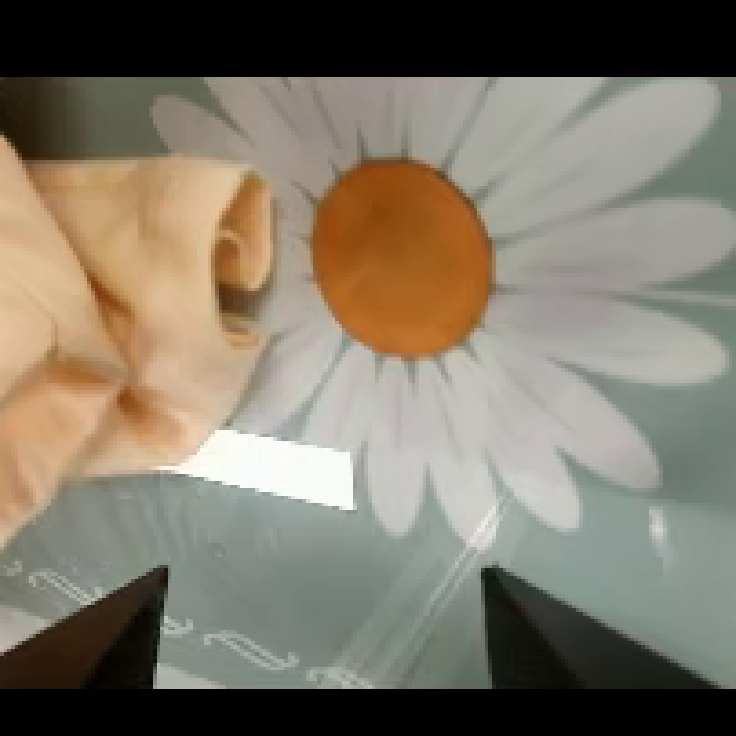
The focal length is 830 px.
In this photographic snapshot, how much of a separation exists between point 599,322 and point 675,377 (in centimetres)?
1.7

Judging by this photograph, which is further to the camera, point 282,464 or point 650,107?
point 282,464

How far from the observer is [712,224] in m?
0.148

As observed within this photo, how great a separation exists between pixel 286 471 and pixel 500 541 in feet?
0.193

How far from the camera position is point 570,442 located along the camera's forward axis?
0.579 ft

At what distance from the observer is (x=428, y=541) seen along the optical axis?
0.205 metres

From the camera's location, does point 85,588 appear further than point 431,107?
Yes

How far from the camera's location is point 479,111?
0.518 ft

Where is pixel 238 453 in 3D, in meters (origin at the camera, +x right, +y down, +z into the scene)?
(-0.035, 0.023, 0.223)

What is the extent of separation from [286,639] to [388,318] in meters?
0.116

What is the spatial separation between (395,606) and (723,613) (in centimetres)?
8.0

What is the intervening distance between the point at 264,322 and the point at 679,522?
4.00 inches

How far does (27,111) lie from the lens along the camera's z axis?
20.5cm

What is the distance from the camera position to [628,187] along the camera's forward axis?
0.498 feet

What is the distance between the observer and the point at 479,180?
0.535ft

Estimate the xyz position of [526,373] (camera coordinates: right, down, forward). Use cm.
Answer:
(3.3, 0.1, 17.5)

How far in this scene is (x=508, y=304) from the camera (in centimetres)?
17.0

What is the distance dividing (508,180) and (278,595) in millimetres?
139

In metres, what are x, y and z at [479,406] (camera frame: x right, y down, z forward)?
(0.024, 0.008, 0.183)

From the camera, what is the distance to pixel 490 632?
7.38 inches
